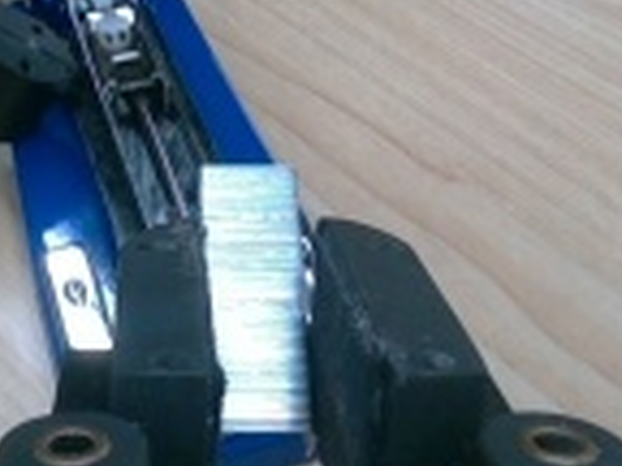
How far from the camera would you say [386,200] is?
216 mm

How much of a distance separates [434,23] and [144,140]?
0.10 meters

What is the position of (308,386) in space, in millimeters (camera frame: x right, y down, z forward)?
(0, 15, 92)

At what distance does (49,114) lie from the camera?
20.8 cm

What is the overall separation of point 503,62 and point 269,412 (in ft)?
0.58

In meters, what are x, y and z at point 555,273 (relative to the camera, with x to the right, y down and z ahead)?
(0.051, 0.009, 0.208)

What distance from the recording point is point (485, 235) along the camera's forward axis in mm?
213

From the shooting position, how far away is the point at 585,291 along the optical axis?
206 mm

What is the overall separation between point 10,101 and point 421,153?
0.10 meters

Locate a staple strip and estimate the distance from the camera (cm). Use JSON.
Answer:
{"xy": [257, 295], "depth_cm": 9.5}

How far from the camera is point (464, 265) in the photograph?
207mm

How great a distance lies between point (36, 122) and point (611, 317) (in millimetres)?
128

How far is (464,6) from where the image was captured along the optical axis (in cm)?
26.0

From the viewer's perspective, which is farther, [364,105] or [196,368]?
[364,105]

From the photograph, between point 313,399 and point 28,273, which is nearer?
point 313,399

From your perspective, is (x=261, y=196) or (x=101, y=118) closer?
(x=261, y=196)

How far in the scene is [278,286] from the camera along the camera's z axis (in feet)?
0.31

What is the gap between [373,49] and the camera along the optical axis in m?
0.25
